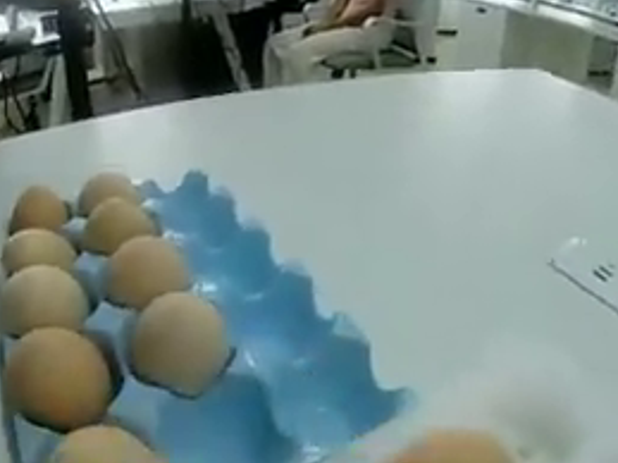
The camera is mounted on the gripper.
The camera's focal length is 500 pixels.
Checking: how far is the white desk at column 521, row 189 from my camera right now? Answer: 16.3 inches.
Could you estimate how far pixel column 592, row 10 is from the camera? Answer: 163.8 inches.
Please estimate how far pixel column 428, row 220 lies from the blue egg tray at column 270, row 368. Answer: 7.9 inches.
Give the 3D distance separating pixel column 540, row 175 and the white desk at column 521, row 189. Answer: 2.0 inches.
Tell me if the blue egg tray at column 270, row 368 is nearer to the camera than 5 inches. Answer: No.
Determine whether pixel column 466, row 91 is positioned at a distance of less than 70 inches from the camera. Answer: Yes.
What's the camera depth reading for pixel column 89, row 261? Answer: 9.2 inches.
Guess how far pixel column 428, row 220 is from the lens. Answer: 14.2 inches.
